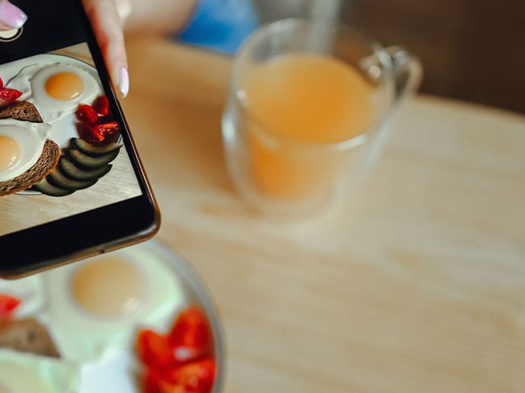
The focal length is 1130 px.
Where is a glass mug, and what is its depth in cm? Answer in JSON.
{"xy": [309, 112], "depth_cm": 77.6}
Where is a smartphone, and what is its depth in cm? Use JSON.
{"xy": [39, 133], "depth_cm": 48.7}
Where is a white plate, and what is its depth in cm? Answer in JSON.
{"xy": [96, 375], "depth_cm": 69.9}
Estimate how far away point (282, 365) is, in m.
0.741
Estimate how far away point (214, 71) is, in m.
0.862
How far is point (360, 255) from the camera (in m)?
0.792
